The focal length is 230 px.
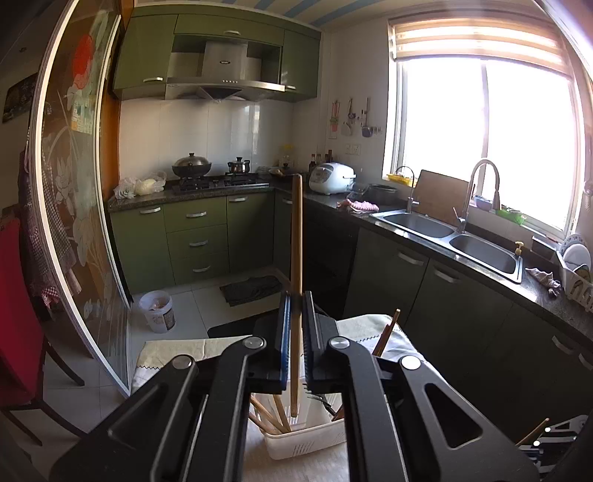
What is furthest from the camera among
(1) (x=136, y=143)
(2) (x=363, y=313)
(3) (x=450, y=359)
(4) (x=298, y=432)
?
(1) (x=136, y=143)

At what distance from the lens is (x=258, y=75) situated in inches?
70.31

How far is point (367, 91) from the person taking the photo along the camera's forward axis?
144.0 cm

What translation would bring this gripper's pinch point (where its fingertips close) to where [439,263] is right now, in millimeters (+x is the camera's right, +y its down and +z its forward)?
(558, 45, 618)

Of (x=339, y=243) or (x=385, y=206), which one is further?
(x=385, y=206)

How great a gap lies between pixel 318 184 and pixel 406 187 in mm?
610

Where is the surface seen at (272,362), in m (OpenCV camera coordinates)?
(-0.008, 0.044, 0.075)

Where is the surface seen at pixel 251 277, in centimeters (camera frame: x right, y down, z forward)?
(-37.9, 30.0, 195.1)

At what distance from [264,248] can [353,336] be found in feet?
4.997

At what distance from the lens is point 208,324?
4.631 feet

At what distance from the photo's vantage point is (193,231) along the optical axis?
153.9cm

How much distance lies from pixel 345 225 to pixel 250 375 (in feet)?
3.775

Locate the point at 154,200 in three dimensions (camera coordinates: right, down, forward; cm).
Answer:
(-93.8, -28.3, 130.7)

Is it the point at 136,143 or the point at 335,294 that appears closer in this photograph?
the point at 335,294

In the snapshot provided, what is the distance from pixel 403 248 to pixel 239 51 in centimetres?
190.9

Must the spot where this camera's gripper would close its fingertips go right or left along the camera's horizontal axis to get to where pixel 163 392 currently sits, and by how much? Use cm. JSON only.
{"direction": "left", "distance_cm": 4.3}

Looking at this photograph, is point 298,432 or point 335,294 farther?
point 335,294

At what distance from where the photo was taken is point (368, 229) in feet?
3.444

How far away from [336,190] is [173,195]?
113.3 cm

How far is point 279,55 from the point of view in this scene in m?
1.488

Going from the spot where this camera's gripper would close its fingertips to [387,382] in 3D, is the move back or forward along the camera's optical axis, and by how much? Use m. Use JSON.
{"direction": "back", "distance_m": 0.066}

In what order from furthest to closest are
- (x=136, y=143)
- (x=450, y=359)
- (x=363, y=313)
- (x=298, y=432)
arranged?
1. (x=136, y=143)
2. (x=363, y=313)
3. (x=450, y=359)
4. (x=298, y=432)

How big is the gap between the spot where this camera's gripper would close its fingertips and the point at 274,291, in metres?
1.711

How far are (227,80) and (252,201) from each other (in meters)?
0.986

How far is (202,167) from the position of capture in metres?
1.578

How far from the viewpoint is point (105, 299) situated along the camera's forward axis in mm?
894

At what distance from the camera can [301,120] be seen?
208.0 cm
